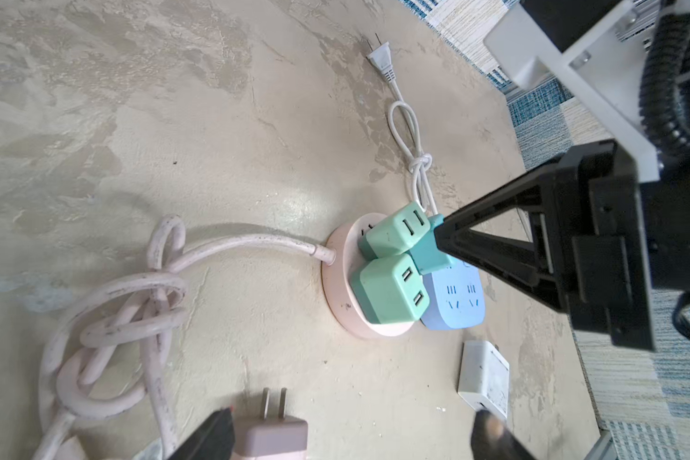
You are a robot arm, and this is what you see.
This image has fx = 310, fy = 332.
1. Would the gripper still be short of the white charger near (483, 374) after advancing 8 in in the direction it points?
Nope
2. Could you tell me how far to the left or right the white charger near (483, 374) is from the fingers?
Right by 5.5 in
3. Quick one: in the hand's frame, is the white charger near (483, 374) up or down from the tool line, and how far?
Down by 7.9 in
